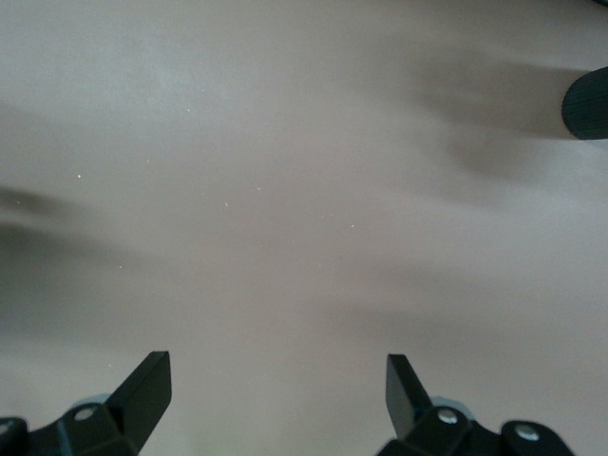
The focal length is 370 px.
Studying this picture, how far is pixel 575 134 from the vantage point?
1.723 feet

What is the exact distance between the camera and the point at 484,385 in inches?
24.13

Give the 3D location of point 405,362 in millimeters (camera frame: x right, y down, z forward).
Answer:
(36, 49, 134)

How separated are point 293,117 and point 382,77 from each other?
0.451 ft

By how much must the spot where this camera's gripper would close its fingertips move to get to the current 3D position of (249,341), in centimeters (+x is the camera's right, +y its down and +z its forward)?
(-8.1, 12.1, 42.9)

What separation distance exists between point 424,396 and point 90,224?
22.54 inches

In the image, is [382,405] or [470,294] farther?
[382,405]

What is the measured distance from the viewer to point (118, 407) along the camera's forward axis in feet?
0.370

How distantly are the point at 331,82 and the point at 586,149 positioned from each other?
1.283ft

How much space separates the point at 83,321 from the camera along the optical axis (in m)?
0.583

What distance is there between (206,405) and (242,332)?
14.9 centimetres

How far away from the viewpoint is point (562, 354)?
1.979ft

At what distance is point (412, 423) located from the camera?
0.114m

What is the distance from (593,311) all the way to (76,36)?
881mm

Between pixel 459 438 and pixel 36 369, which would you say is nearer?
pixel 459 438

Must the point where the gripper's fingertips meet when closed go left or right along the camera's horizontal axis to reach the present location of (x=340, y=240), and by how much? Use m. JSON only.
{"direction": "right", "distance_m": 0.063}

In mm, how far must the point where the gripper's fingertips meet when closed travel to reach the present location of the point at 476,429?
84

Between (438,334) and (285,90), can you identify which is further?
(438,334)

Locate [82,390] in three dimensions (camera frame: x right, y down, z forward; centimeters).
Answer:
(-37.4, 27.0, 60.7)

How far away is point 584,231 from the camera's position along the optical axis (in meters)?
0.563

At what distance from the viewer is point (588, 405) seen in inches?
24.49

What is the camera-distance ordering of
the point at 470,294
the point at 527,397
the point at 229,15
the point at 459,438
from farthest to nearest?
the point at 527,397, the point at 470,294, the point at 229,15, the point at 459,438

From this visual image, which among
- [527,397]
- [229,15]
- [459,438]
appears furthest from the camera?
[527,397]

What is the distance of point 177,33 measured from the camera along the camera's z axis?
502mm

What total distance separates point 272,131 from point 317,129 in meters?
0.066

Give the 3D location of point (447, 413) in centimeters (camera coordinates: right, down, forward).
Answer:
(4.0, 5.2, 10.4)

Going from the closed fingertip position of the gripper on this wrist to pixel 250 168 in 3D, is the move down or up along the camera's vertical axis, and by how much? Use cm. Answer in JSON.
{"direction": "up", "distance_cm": 14.9}
